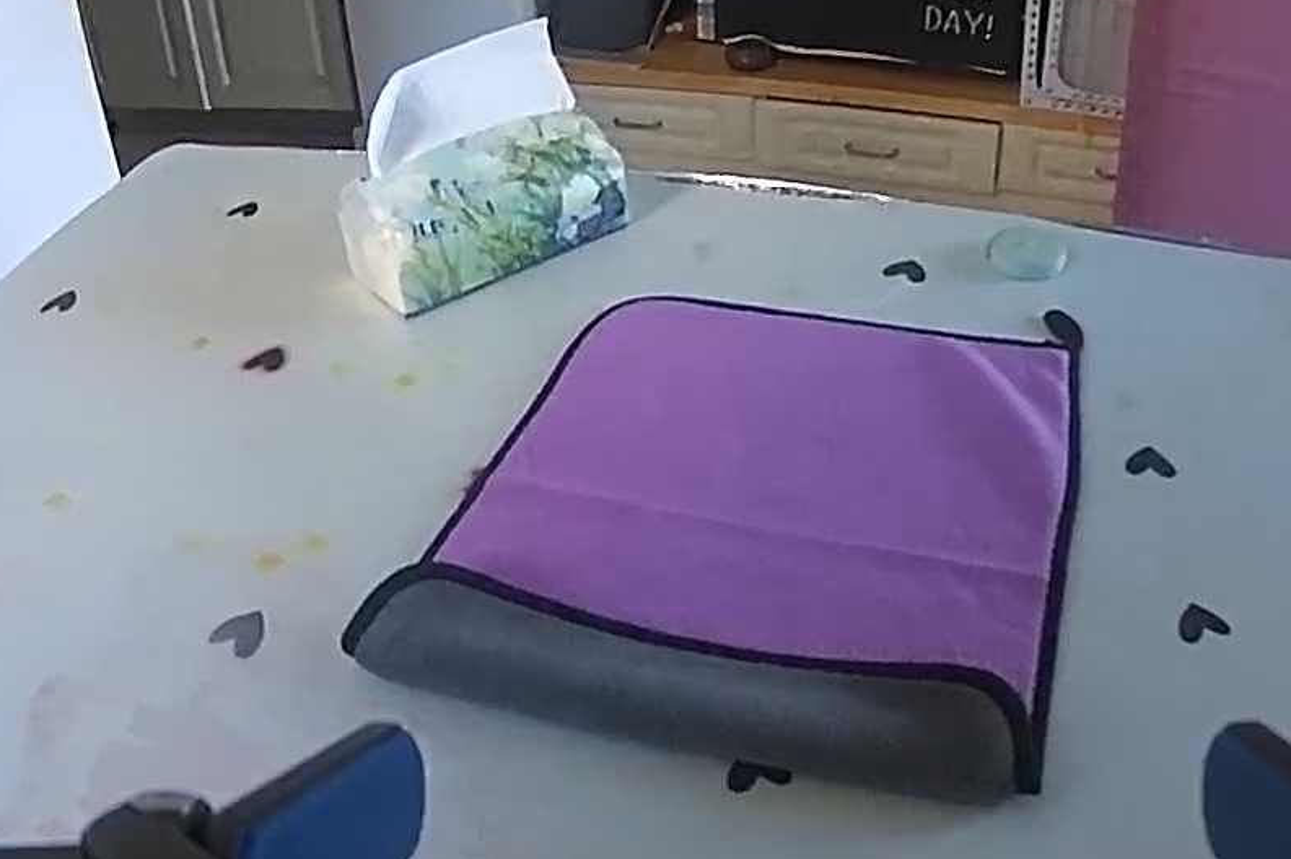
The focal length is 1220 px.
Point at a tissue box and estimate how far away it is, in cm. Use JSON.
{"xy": [503, 197], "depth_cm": 73.5}
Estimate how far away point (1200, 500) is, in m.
0.61
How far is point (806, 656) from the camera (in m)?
0.52
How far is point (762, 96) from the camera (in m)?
2.31
